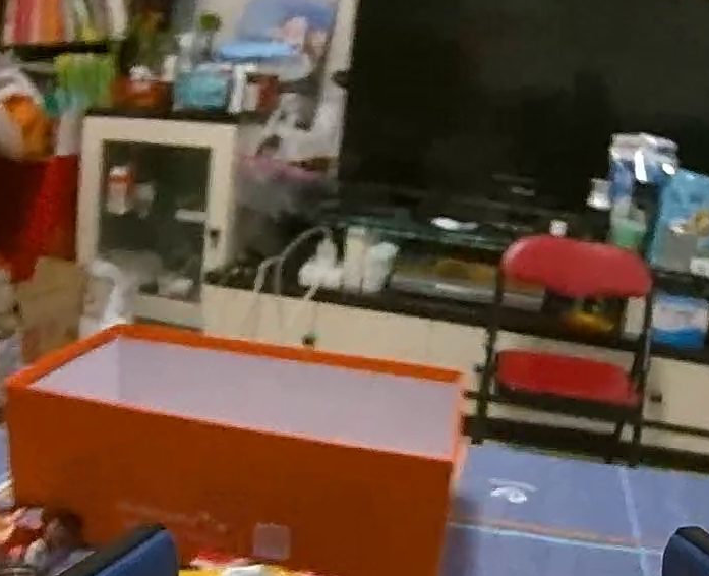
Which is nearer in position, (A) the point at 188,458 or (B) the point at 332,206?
(A) the point at 188,458

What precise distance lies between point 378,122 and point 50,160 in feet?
2.832

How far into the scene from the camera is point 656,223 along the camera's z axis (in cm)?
159.6

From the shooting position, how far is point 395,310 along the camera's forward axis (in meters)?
1.665

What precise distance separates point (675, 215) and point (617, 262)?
28.9 centimetres

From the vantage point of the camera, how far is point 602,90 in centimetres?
174.7

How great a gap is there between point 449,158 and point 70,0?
1300mm

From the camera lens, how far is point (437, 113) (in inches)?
74.59

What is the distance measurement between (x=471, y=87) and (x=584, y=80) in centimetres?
28.3

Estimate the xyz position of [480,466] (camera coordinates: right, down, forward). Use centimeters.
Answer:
(10.4, 14.8, 61.4)

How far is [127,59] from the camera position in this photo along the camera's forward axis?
2076mm

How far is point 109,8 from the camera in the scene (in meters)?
2.074

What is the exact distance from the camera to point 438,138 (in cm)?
190.3

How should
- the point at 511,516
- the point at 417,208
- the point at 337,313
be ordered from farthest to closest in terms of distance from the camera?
the point at 417,208
the point at 337,313
the point at 511,516

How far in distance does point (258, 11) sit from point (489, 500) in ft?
6.652

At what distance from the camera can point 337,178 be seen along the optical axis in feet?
6.517

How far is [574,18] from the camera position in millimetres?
1739

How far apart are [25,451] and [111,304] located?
1378 mm

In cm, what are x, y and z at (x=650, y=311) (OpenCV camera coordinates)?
(58.3, 4.1, 142.4)

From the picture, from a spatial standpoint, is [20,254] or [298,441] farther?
[20,254]

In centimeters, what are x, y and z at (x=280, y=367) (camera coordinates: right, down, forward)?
(-5.5, 5.8, 55.8)

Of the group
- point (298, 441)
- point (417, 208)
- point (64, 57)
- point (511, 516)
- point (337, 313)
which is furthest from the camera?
point (64, 57)
